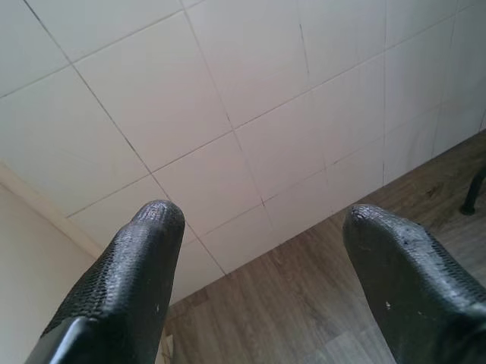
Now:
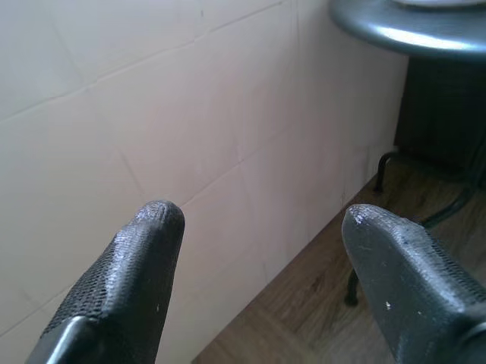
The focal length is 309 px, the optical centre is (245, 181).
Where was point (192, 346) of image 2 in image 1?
[313, 212]
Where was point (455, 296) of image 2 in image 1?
on the gripper
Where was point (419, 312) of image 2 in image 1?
on the gripper
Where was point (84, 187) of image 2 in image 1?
[275, 43]
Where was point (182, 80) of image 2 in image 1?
out of view
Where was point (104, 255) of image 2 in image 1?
on the gripper
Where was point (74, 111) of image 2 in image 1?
out of view
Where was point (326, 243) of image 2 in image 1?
[452, 159]
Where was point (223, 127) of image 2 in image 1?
[378, 11]
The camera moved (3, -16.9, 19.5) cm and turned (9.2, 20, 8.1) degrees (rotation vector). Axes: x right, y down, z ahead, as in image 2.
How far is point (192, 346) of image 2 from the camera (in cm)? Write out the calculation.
Same point in image 1: (313, 212)
Lens distortion: small
Without the rotation = (313, 212) rotated by (-9.2, -20, -8.1) degrees = (212, 260)
Shift in y = 260 - 346 = -86 px
Pixels from centre = 260 - 181 = 79 px
Depth = (focal length · move down - pixels from centre · move ahead) / shift = (309 · (-16.9) - 79 · 19.5) / (-86) = (-5222.1 - 1540.5) / (-86) = -6762.6 / (-86) = 78.6 cm
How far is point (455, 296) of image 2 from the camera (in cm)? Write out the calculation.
Same point in image 1: it moves with the camera, so can't triangulate
Depth ≈ 5.8 cm
